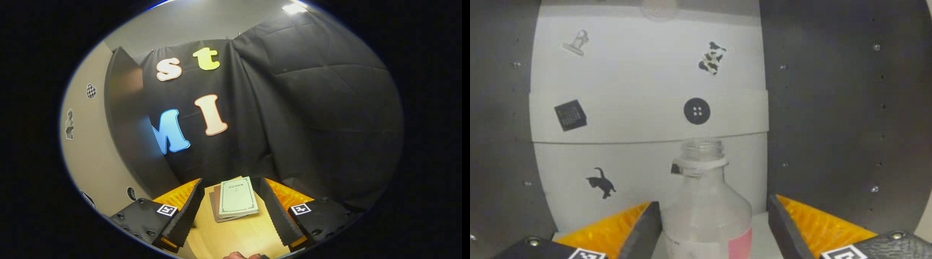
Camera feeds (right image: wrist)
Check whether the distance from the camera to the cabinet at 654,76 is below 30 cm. Yes
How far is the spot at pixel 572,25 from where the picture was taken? Roughly 13.1 cm
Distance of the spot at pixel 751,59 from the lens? Roughly 17.1 cm
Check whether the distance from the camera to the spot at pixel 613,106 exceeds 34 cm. No
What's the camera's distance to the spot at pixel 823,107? Roughly 12.7 cm
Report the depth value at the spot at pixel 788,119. Roughly 15.8 cm
